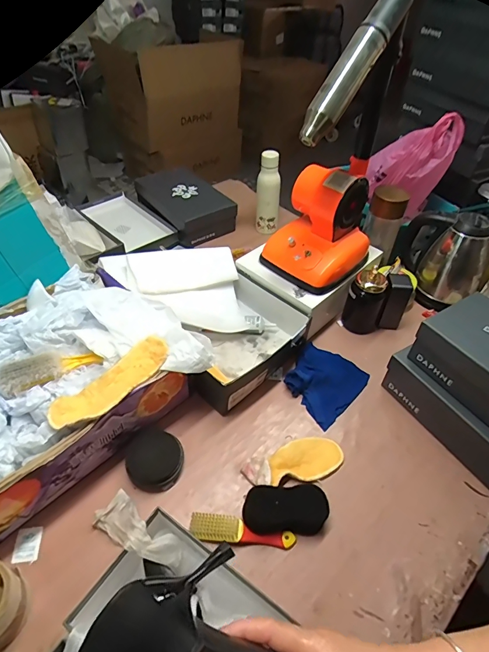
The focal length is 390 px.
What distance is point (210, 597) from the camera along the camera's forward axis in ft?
1.739

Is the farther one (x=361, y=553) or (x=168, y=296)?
(x=168, y=296)

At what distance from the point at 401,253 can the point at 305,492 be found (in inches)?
26.22

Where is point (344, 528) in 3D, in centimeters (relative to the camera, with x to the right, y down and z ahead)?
(15.6, 31.4, 63.0)

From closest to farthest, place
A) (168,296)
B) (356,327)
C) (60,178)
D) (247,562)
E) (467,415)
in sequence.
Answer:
(247,562), (467,415), (168,296), (356,327), (60,178)

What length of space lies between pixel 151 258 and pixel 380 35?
1.906ft

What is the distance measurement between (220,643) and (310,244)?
695 mm

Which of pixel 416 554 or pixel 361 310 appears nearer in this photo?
pixel 416 554

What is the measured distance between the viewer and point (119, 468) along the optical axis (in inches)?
26.26

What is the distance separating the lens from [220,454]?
0.707 metres

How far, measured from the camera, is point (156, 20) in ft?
7.436

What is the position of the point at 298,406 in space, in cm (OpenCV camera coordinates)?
(10.6, 15.7, 77.6)

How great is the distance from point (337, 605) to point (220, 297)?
1.925ft

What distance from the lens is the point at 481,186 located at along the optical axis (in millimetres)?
1100

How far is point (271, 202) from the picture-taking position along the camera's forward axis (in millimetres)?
1114

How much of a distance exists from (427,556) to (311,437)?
24.2cm

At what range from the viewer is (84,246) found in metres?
0.977

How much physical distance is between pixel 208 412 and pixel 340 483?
264 mm

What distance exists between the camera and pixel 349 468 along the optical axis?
2.270 ft

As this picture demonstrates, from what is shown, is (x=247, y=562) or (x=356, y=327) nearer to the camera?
(x=247, y=562)

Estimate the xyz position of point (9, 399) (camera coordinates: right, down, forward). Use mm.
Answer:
(-366, 114, 621)

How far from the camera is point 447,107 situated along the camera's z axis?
1.043 m

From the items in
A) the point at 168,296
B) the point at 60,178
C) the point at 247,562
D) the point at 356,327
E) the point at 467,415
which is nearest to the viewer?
the point at 247,562
